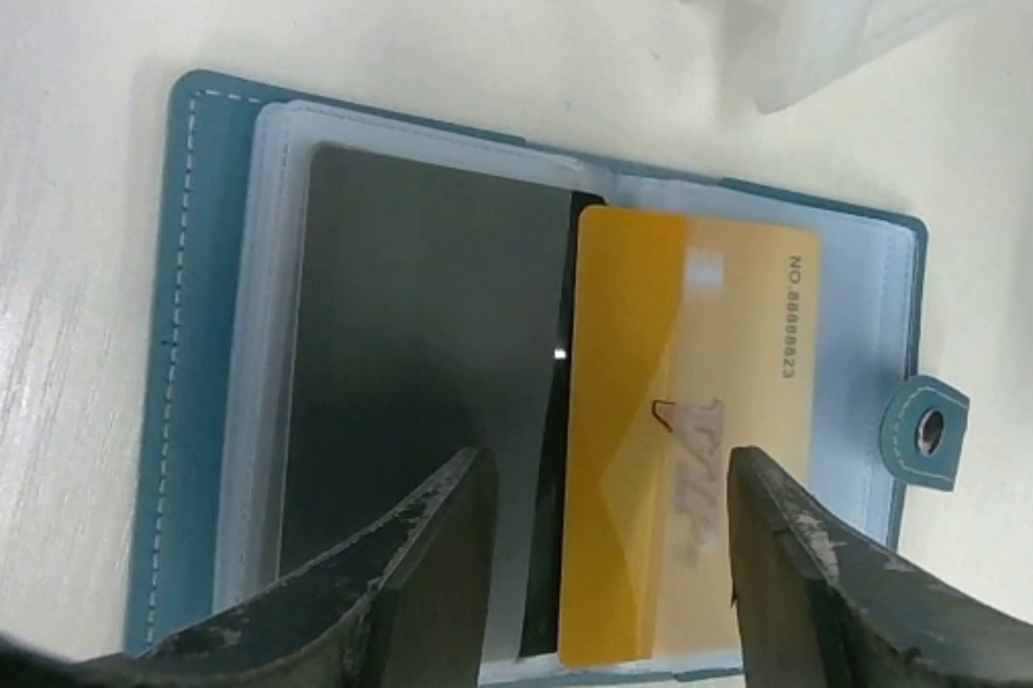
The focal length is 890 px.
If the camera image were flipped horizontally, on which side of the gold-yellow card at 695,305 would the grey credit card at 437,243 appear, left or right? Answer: Right.
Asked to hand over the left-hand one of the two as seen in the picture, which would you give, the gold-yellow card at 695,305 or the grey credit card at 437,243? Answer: The grey credit card.
